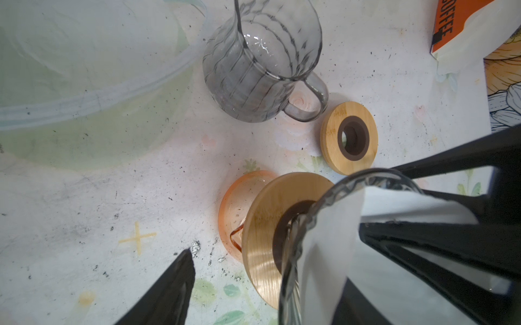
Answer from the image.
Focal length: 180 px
- wrist-cam gripper alignment to the white coffee filter (cm; positive means right and down): 3.1, -2.5
- TCP approach offset of the wooden collar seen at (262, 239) (cm): 3.0
- side shift to align with the wooden collar (cm; use signs: + is right): 0.7
